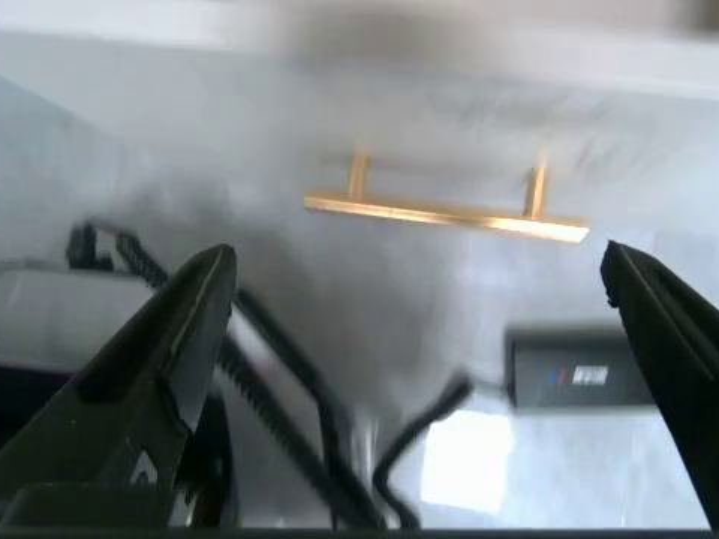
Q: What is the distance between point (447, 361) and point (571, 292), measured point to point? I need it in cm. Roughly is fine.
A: 20 centimeters.
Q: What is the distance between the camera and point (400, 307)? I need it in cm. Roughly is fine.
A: 71 centimeters.
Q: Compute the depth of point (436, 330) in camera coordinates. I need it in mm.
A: 703 millimeters.
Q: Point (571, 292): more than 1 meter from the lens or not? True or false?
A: False.
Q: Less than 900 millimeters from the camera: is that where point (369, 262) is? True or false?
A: True.
